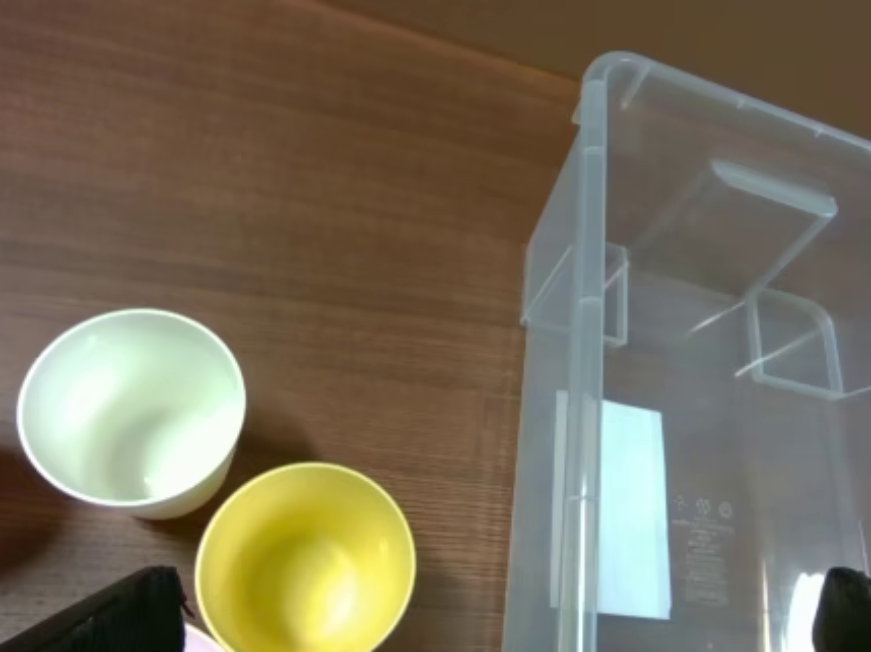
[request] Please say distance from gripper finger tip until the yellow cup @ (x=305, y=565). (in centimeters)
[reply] Approx. 23.9 cm.
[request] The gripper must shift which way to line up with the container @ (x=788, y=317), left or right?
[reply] Right.
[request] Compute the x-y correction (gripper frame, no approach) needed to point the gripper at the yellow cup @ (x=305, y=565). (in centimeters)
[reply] Left: 9.3 cm; down: 14.7 cm.
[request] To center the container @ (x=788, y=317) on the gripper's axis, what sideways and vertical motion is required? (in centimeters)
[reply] Right: 20.5 cm; down: 10.5 cm.
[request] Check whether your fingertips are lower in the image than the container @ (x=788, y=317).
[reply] Yes.
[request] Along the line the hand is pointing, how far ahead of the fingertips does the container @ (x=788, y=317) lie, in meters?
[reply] Approx. 0.373 m.
